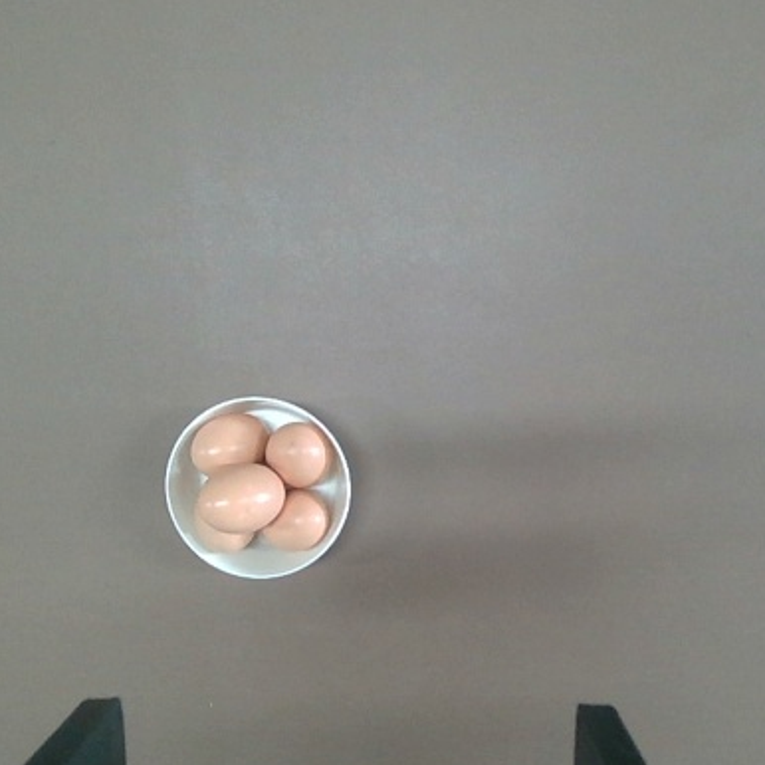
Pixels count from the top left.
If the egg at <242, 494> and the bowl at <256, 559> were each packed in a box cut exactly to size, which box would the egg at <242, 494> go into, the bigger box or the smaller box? the smaller box
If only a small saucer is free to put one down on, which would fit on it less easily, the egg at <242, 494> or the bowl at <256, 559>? the bowl
